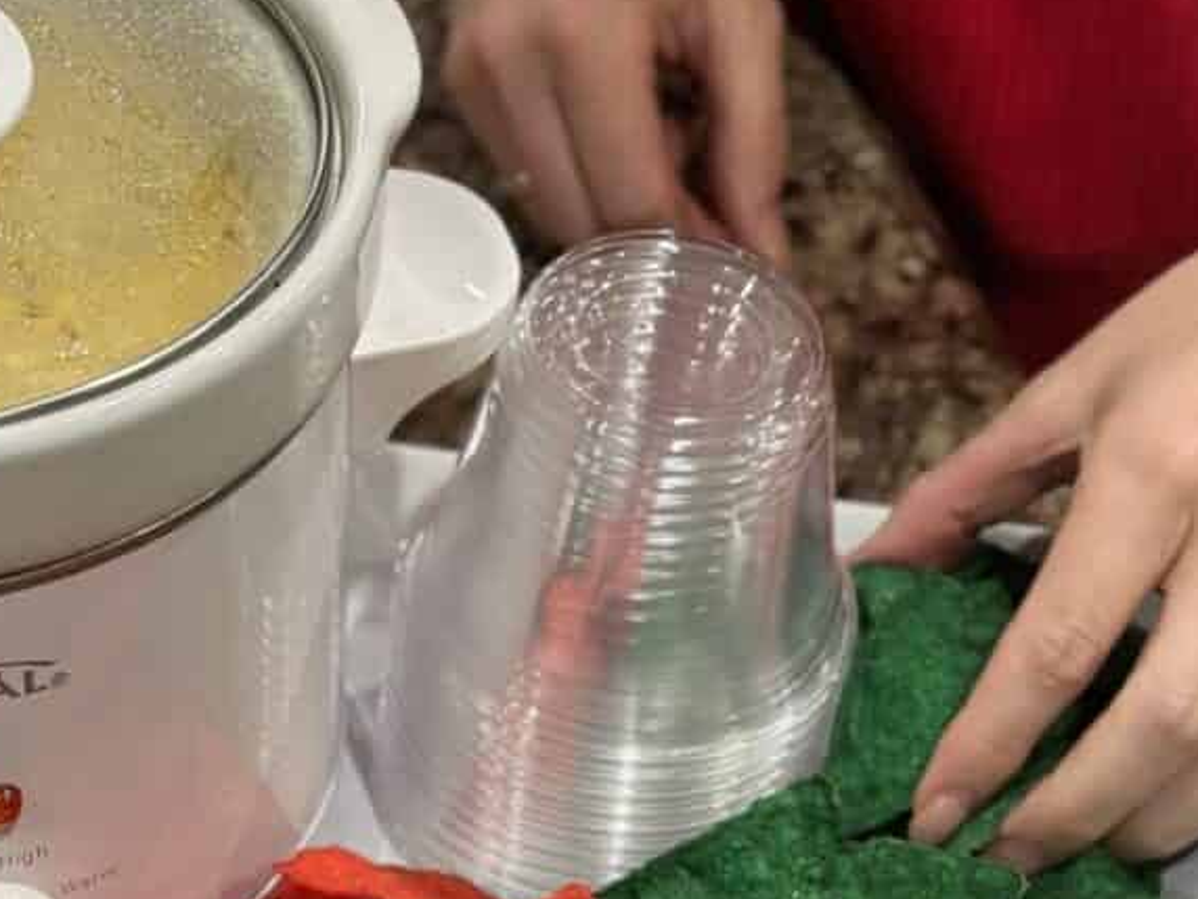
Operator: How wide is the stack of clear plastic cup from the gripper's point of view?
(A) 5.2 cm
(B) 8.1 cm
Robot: B
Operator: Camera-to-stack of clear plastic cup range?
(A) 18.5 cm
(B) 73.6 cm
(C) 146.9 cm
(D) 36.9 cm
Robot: B
